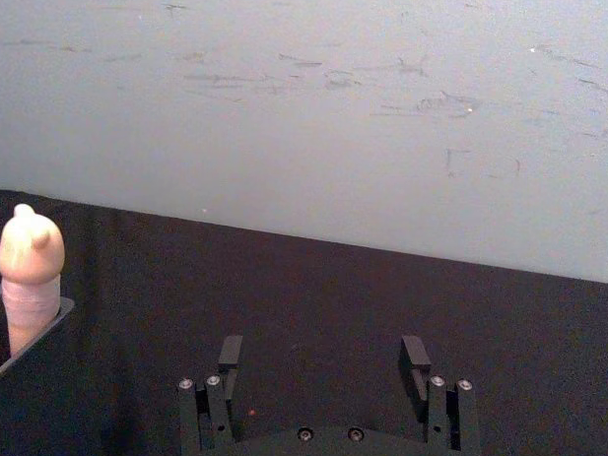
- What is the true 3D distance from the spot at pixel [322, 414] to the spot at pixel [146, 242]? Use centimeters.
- I'd say 25.3 cm.
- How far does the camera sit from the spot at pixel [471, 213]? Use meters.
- Depth: 0.386 m.
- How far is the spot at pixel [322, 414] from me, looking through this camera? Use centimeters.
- Its depth is about 25.0 cm.
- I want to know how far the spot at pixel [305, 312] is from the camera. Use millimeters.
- Depth: 326 mm.
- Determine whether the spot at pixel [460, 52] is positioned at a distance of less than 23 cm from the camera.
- nope
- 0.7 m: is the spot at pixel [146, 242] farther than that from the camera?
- nope
